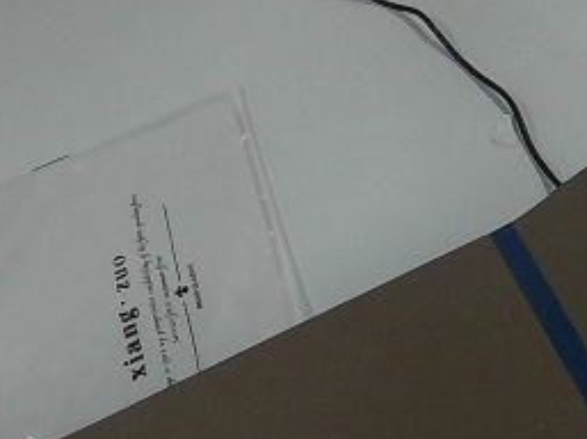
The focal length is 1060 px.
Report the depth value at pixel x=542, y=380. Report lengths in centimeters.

37.0 cm.

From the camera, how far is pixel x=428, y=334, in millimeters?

397 mm.

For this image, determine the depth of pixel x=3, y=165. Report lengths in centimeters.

69.4 cm.

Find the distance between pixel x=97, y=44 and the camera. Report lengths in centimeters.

73.6 cm.

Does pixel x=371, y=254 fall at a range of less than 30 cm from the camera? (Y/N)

N.

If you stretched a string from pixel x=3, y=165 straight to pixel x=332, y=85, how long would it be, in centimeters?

21.6 cm.

